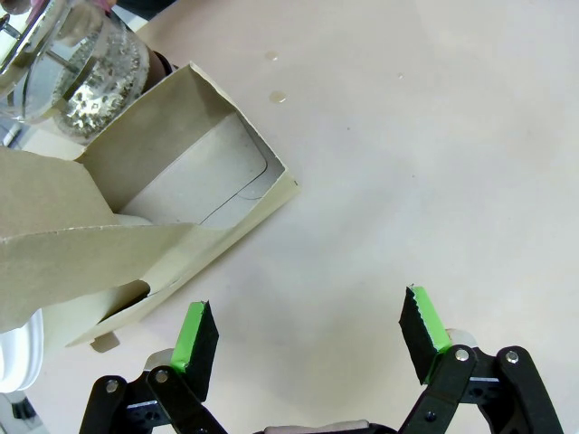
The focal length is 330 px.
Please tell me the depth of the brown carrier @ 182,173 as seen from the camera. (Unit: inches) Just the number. 10.1
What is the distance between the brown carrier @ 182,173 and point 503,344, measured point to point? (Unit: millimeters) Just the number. 297
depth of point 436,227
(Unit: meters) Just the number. 0.226
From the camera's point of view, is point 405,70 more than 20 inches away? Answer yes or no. no
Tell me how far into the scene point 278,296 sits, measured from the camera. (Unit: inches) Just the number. 9.5
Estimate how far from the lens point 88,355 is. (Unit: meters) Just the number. 0.263
